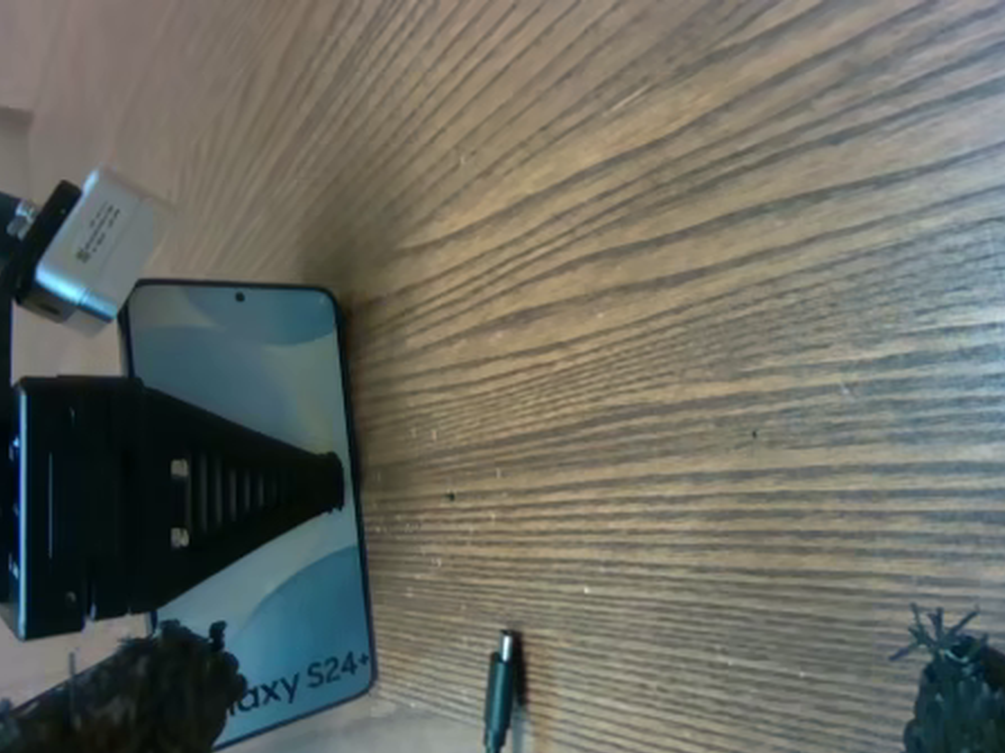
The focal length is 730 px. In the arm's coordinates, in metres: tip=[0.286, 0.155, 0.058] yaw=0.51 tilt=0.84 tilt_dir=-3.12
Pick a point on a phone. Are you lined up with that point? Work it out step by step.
Phone: at (232, 347)
Spot straight below the gripper: (826, 561)
Error right in the image ≈ -0.207 m
Error up in the image ≈ 0.042 m
Image right, in the arm's axes = (cos(yaw), sin(yaw)) = (cos(0.51), sin(0.51)) = (0.873, 0.488)
Image up, in the arm's axes = (-sin(yaw), cos(yaw)) = (-0.488, 0.873)
Move = error right · image right + error up · image up = -0.207 · (0.873, 0.488) + 0.042 · (-0.488, 0.873) = (-0.201, -0.064) m
Goal = tip + move = (0.286, 0.155) + (-0.201, -0.064) = (0.085, 0.091) m
Length of the move = √((-0.201)² + (-0.064)²) = 0.211 m
Lined up (within 0.02 m)? 0.211 ≥ 0.02, so no
